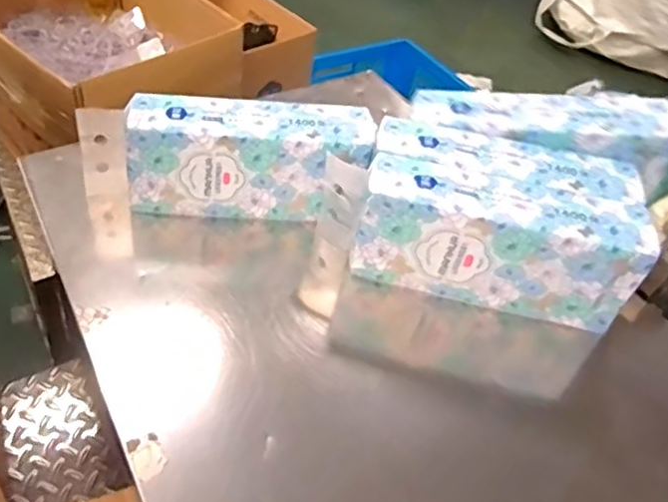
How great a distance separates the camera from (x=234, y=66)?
1.198 meters

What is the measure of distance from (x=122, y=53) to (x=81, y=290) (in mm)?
730

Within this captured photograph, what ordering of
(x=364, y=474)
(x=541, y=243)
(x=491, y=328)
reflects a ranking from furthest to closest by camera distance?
(x=491, y=328)
(x=541, y=243)
(x=364, y=474)

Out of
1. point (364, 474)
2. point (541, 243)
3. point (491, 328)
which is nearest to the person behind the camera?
point (364, 474)

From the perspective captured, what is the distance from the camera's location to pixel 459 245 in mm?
832

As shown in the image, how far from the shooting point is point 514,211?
31.61 inches

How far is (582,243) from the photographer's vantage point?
0.793 meters

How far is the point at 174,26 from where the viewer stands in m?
1.448

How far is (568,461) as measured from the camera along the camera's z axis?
0.804 meters

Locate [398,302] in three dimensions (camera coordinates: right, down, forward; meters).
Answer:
(0.086, 0.068, 0.925)

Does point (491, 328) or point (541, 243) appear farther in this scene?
point (491, 328)

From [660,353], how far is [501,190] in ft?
1.144

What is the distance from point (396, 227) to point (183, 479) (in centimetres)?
38.9

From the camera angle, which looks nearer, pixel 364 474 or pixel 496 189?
pixel 364 474

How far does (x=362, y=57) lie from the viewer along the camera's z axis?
6.722 ft

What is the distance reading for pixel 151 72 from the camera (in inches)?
41.96

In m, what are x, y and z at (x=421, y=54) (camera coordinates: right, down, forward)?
(0.277, -0.640, 2.006)

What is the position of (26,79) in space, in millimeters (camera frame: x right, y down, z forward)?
(-582, -323, 1082)

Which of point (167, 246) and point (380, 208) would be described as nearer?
point (380, 208)

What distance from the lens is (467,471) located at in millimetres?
746

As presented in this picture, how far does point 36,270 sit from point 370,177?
79.2cm

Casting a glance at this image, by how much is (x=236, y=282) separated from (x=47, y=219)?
30.9 centimetres

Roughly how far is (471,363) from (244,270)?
36.1 centimetres
